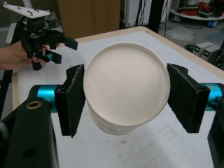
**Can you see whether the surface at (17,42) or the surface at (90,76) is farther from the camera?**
The surface at (17,42)

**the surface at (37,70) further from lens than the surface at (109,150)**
Yes

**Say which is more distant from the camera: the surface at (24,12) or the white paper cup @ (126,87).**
The surface at (24,12)

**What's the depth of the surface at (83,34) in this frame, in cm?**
About 186.8 centimetres

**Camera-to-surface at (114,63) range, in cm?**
About 10.0 centimetres

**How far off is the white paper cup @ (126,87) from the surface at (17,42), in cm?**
About 38.9 centimetres

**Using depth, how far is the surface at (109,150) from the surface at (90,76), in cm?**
About 20.8 centimetres

